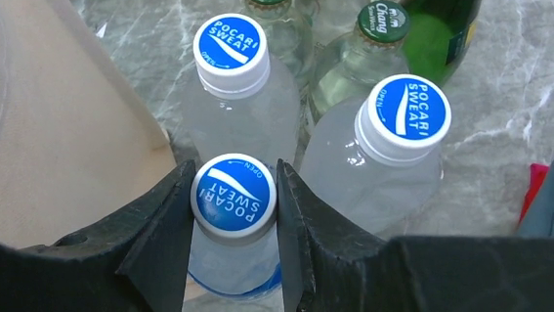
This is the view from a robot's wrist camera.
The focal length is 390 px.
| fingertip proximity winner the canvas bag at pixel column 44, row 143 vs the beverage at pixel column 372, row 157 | beverage |
